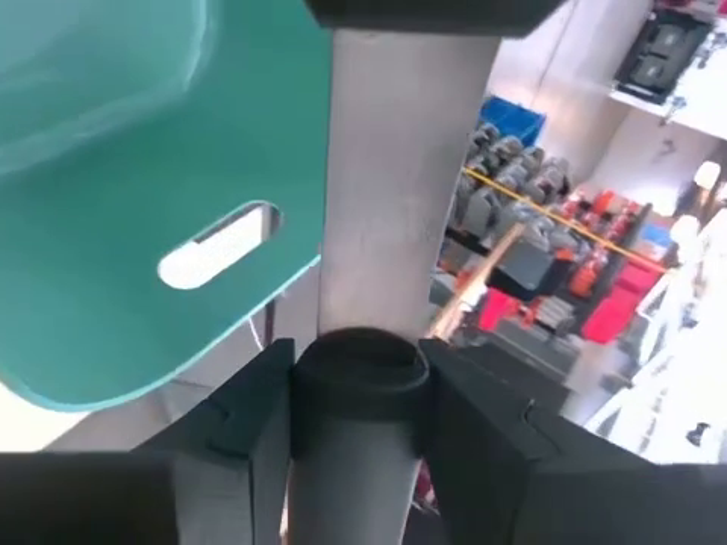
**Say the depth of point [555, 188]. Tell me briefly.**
282 centimetres from the camera.

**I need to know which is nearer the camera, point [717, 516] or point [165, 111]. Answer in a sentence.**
The nearer one is point [717, 516].

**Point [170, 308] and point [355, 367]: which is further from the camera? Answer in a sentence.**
It would be point [170, 308].

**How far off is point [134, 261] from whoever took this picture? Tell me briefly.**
17 centimetres.

